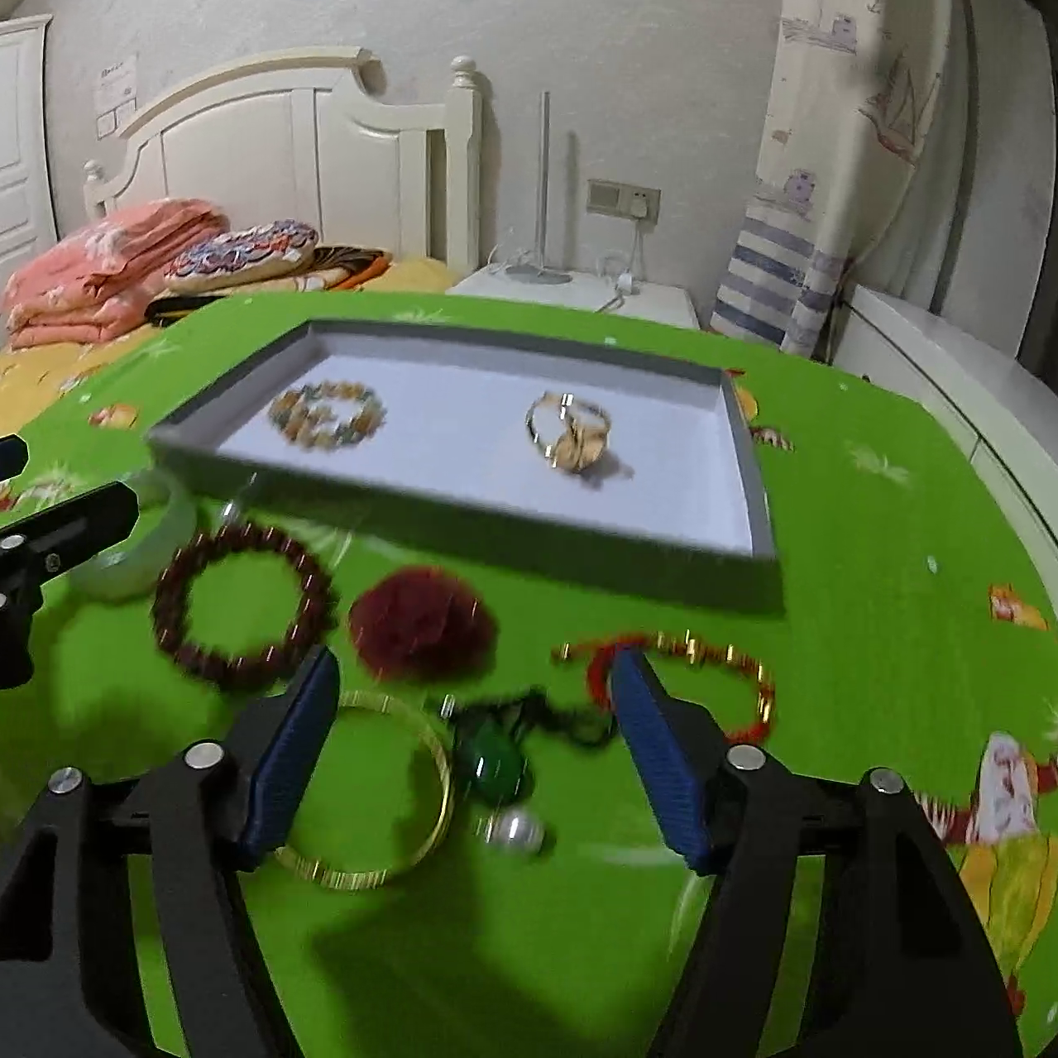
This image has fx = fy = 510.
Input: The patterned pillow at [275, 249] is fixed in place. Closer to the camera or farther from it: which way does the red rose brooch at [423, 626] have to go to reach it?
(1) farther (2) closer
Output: (1)
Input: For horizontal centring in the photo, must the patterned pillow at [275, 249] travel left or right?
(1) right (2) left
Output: (1)
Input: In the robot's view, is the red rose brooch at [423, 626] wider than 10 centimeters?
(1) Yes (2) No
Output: (2)
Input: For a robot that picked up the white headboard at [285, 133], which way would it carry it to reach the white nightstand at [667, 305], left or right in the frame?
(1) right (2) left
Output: (1)
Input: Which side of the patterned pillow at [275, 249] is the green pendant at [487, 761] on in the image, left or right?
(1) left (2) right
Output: (2)
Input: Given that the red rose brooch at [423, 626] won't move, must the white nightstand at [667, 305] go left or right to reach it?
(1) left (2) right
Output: (1)
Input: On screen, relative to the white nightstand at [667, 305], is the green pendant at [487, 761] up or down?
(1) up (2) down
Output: (2)
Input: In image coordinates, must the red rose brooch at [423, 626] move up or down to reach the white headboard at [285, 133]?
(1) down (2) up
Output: (2)
